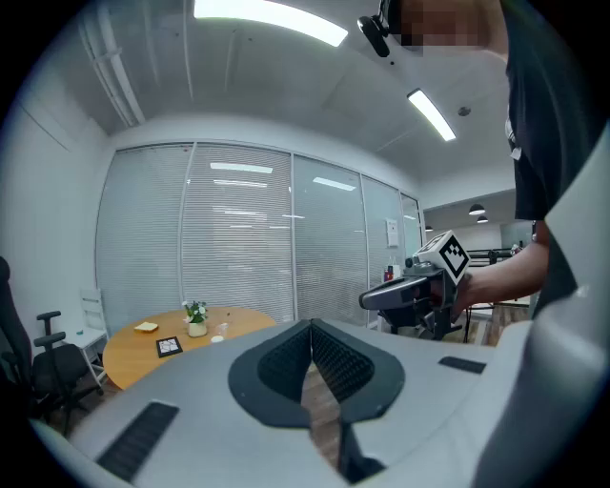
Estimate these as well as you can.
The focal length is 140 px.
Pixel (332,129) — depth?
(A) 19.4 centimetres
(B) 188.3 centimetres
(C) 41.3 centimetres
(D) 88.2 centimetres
(B) 188.3 centimetres

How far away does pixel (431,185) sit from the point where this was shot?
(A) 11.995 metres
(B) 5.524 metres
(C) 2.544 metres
(C) 2.544 metres

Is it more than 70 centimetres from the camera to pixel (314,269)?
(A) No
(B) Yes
(B) Yes

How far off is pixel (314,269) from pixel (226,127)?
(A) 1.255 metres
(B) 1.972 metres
(B) 1.972 metres

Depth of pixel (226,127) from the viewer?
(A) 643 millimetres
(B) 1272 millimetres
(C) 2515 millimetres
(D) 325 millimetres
(B) 1272 millimetres

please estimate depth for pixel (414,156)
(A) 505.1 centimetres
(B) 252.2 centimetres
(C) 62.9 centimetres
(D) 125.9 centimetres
(B) 252.2 centimetres

